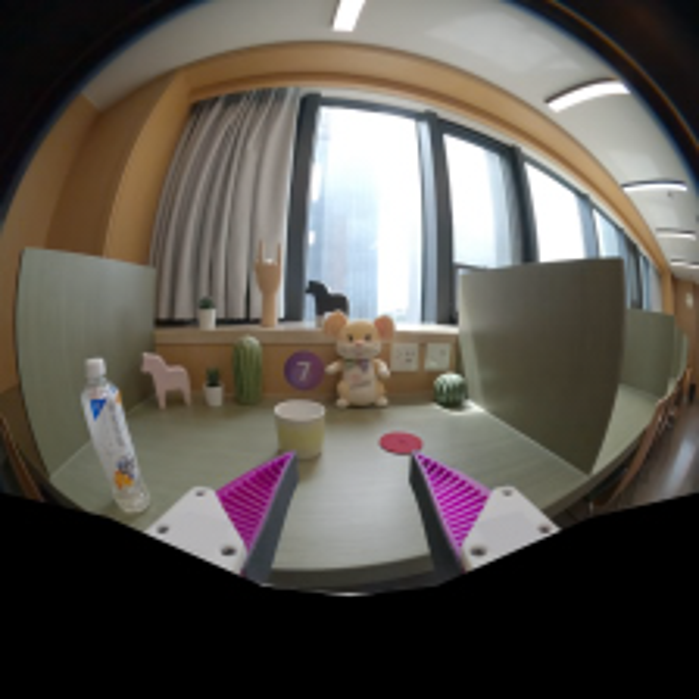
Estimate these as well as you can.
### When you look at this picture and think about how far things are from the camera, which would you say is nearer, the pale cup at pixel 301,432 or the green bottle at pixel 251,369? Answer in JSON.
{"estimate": "pale cup"}

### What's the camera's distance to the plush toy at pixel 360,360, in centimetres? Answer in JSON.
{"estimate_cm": 72.8}

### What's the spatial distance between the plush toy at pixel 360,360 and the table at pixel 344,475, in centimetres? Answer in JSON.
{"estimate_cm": 36.1}

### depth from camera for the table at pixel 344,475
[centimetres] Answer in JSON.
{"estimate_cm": 41.7}

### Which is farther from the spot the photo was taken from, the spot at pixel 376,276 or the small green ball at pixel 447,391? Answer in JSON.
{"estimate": "spot at pixel 376,276"}

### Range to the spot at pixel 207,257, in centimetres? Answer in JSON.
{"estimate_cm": 94.3}

